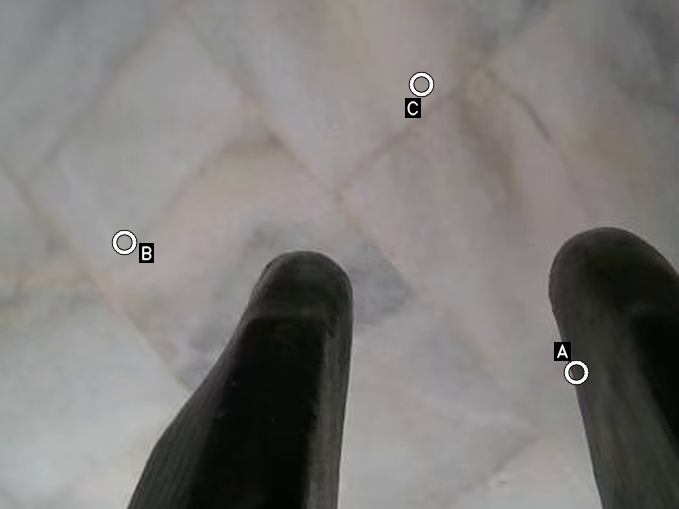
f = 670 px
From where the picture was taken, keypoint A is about 94 mm away.
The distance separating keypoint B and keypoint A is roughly 697 mm.
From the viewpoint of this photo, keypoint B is 739 mm away.
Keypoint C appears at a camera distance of 670 mm.
